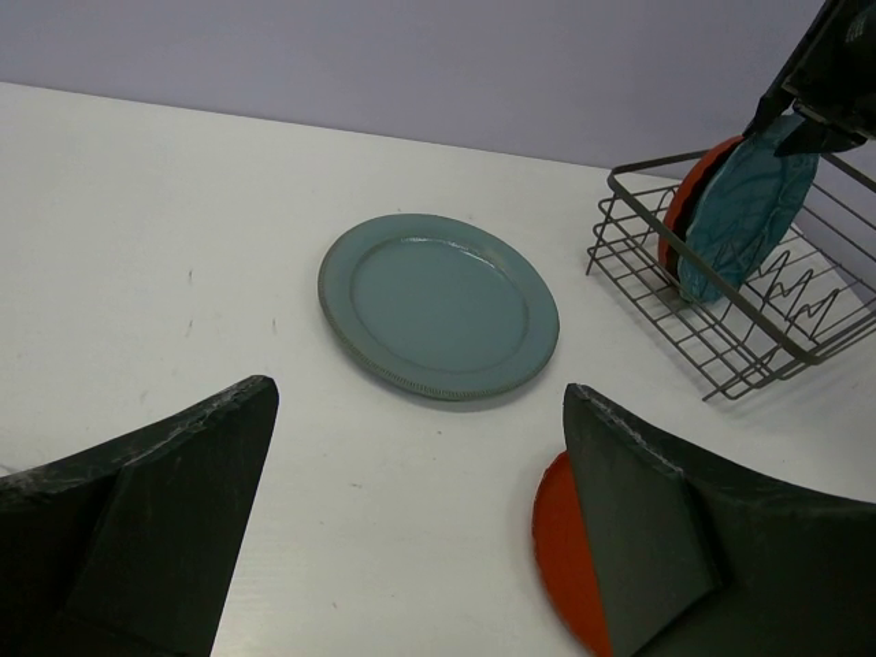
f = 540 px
Prompt: The pale grey-green plate @ (440, 308) remains still. In the picture, must the red-orange plate @ (564, 560) travel down or up to get to it?
(A) up
(B) down
Response: A

Prompt: On which side of the red-orange plate @ (564, 560) does the gripper appear in the picture, right or left?
(A) right
(B) left
Response: B

Prompt: Does forward motion of 44 cm put the gripper's fingertips on the far side of the point level with the pale grey-green plate @ (440, 308)?
(A) Yes
(B) No
Response: A

